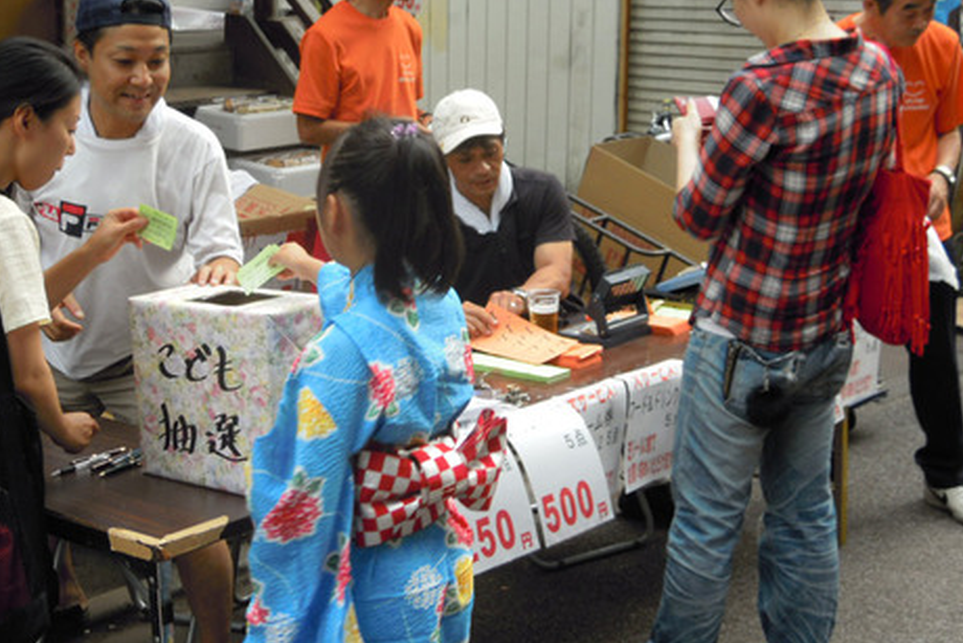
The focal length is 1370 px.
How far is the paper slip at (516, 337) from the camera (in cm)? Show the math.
Opposite edges: (487, 307), (573, 346)
True size ≈ 28.9 cm
Size in the image = √((573 − 487)² + (346 − 307)²) = 94 px
Depth = focal length × true size ÷ size in the image = 1370 × 28.9 ÷ 94 = 421.2 cm
